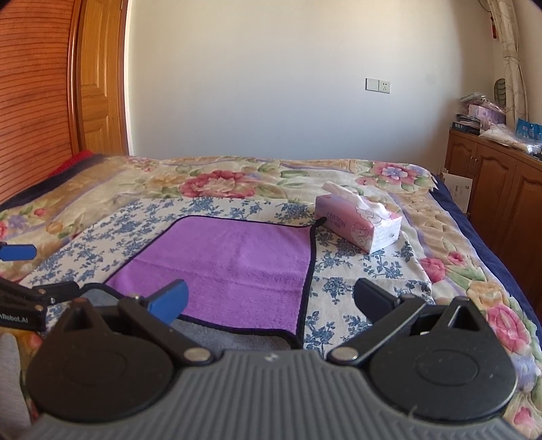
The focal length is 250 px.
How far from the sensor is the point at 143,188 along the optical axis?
740 millimetres

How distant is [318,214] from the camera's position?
480mm

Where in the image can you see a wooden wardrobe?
(38,101)

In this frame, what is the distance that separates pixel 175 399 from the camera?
0.039 metres

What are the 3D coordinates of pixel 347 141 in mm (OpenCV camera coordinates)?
(489, -522, 1527)

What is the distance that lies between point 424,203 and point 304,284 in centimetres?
53.8

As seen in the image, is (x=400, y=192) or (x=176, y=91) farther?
(x=176, y=91)

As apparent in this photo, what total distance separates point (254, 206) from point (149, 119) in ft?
5.320

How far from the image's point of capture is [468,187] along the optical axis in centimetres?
111.2

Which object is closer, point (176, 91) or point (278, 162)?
point (278, 162)

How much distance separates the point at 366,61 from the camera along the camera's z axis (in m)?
1.263

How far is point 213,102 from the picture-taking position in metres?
1.548

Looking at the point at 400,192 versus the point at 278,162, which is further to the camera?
the point at 278,162

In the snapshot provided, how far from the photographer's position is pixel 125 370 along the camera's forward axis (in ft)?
0.145

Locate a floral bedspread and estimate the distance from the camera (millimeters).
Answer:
[217,182], 774 millimeters

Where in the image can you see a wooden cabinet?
(498, 189)

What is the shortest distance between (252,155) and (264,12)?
1.019m

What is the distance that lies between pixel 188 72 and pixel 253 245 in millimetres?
1612

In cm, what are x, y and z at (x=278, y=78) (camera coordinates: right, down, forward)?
(4.1, -91.5, 141.6)

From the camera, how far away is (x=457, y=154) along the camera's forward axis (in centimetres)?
125.4
